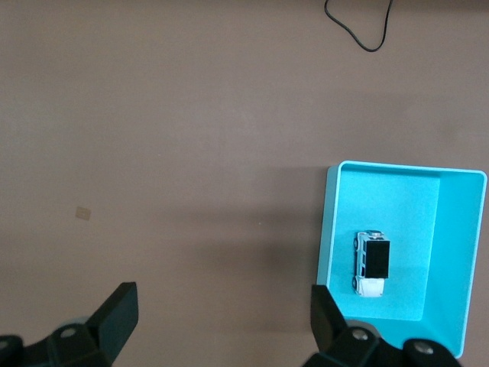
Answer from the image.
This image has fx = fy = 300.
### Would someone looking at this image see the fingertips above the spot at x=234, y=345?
Yes

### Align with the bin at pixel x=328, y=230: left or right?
Right

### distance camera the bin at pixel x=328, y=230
Roughly 51.8 centimetres

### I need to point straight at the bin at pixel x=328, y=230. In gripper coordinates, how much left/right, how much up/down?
Right by 15.9 centimetres, down by 6.1 centimetres

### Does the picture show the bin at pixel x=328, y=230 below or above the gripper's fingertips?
Above

